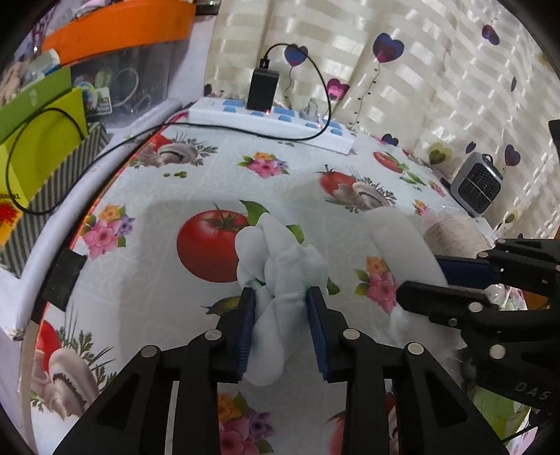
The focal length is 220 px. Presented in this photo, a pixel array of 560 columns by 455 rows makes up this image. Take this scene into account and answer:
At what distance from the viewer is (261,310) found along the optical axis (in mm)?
107

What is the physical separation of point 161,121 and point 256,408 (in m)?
0.398

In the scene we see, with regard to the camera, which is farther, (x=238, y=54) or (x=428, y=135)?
(x=428, y=135)

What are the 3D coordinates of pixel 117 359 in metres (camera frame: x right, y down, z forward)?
(-0.100, 0.075, 0.088)

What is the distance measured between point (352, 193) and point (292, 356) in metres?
0.196

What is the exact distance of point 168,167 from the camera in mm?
199

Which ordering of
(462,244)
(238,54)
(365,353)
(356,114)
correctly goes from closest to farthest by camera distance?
(365,353) < (462,244) < (238,54) < (356,114)

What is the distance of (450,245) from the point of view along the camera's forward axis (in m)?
0.164

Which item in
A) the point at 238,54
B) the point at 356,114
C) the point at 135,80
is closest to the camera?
the point at 135,80

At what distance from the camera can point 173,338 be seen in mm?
110

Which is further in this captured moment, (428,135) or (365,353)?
(428,135)

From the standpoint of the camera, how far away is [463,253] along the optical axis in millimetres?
151

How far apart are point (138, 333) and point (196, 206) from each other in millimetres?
114

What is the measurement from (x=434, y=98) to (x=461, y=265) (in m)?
0.435

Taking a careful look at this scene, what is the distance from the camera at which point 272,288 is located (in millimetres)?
110

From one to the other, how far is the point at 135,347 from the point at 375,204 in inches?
10.82

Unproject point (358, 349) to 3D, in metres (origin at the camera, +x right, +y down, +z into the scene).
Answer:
(0.029, 0.040, 0.067)

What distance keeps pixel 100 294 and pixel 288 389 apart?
0.140 metres

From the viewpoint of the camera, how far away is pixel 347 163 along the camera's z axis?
0.963 feet

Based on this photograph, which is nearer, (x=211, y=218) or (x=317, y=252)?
(x=317, y=252)

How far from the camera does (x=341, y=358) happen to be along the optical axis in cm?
6.8

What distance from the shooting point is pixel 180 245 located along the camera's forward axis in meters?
0.150

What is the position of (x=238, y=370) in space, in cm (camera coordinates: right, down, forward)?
(-1.5, 4.7, 6.5)
